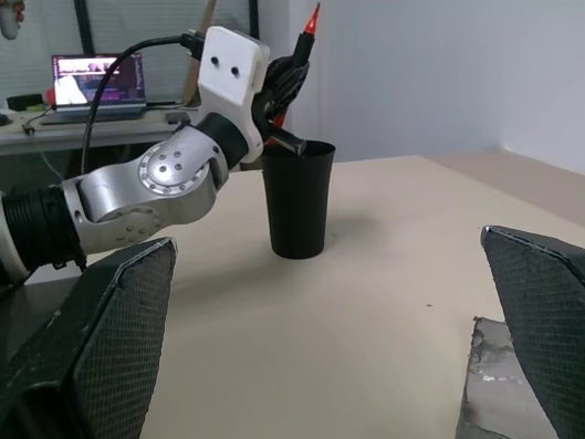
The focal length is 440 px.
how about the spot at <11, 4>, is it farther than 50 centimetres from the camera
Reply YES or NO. YES
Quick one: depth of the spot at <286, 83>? 38.0 centimetres
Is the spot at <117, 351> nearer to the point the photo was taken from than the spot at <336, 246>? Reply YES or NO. YES
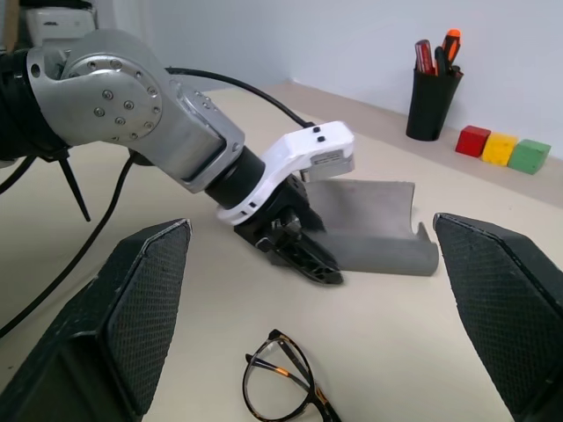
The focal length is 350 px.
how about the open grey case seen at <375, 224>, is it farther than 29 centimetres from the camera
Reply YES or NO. YES
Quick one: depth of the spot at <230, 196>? 26.7 centimetres
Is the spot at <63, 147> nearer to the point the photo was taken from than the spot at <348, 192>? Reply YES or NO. YES
